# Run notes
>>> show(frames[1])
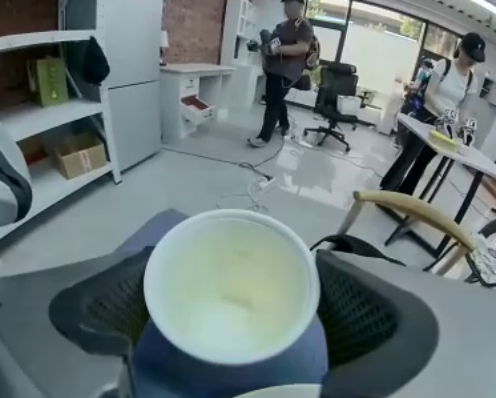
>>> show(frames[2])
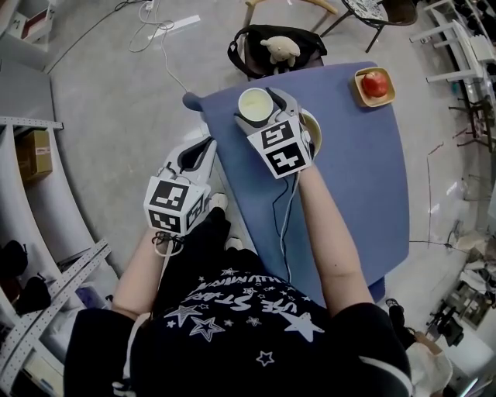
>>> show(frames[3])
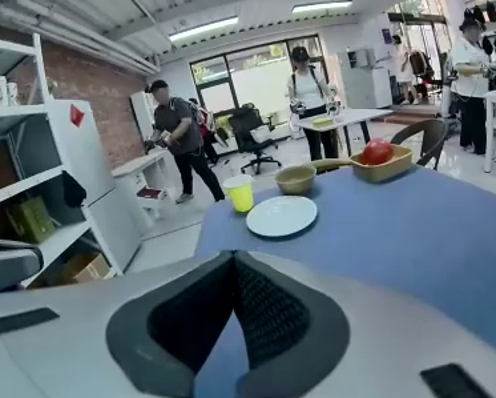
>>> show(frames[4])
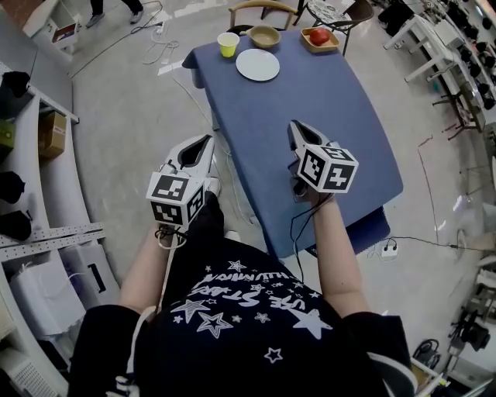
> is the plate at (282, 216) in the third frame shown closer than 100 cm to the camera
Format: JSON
{"value": true}
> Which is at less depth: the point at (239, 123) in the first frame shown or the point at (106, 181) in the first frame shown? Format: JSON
{"value": "point at (106, 181) in the first frame shown"}
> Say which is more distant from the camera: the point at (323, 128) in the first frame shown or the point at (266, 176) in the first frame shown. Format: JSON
{"value": "point at (323, 128) in the first frame shown"}
